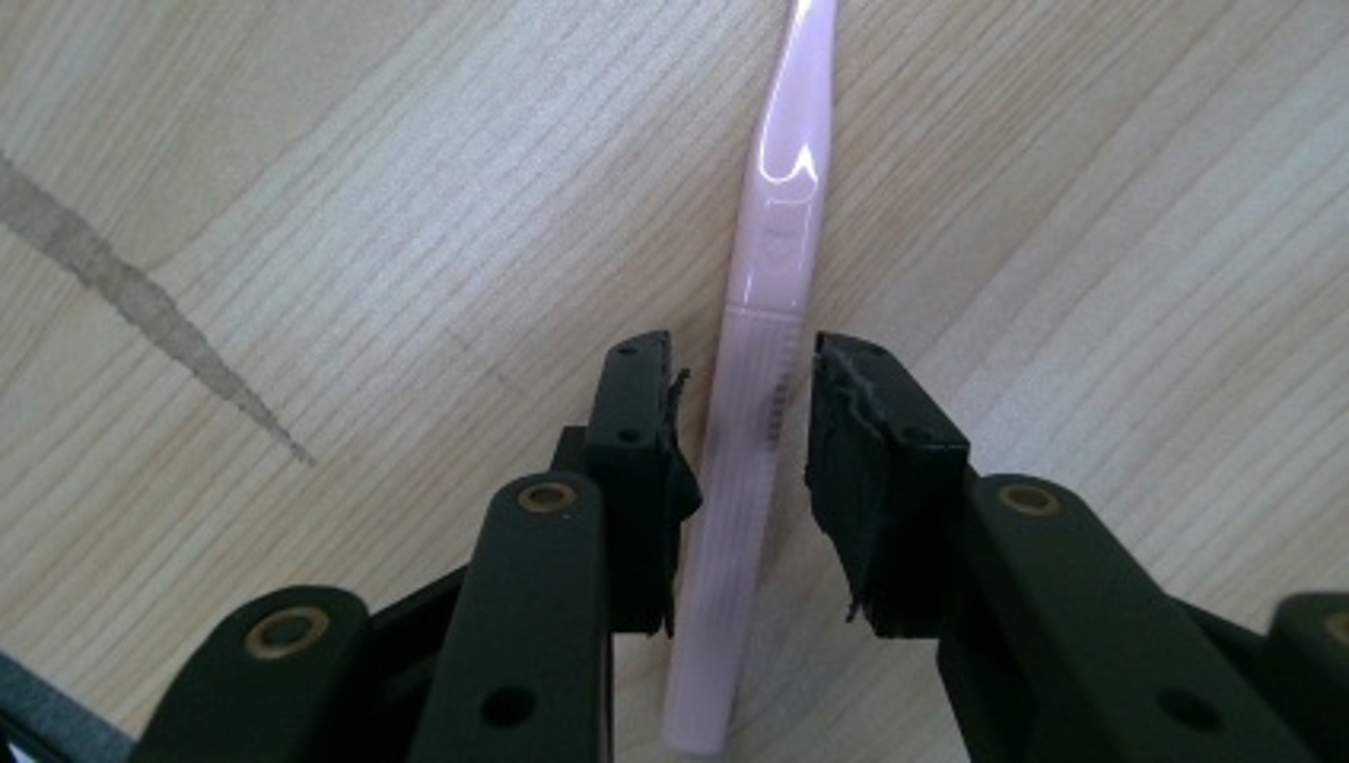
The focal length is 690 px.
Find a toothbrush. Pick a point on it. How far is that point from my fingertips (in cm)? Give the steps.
Where the fingertips would meet: at (733, 427), depth: about 11.4 cm
Toothbrush: at (768, 300), depth: about 11.1 cm
Ahead = object depth - fingertip depth = 11.1 - 11.4 = -0.3 cm
Right of the fingertips: about 0.5 cm
Down from the fingertips: about -2.1 cm
Total distance = sqrt(ahead^2 + right^2 + down^2) = sqrt((-0.3)^2 + 0.5^2 + (-2.1)^2) = 2.2 cm
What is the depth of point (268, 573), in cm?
12.4
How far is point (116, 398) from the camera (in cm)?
11.6
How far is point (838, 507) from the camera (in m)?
0.088
